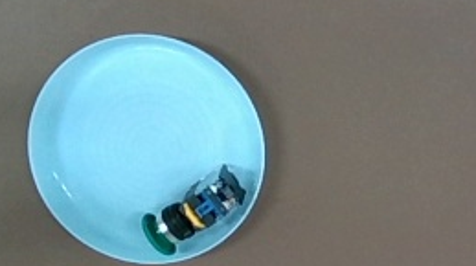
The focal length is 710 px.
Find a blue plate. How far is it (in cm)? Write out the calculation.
Pixel: (140, 112)
Edges: (28, 149), (263, 149)
Apparent size = 263 - 28 = 235 px
True size ≈ 18.2 cm
Depth = focal length · true size / apparent size = 710 · 18.2 / 235 = 55.0 cm
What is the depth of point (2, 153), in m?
0.567
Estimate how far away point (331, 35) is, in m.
0.548
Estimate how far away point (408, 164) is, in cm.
56.9
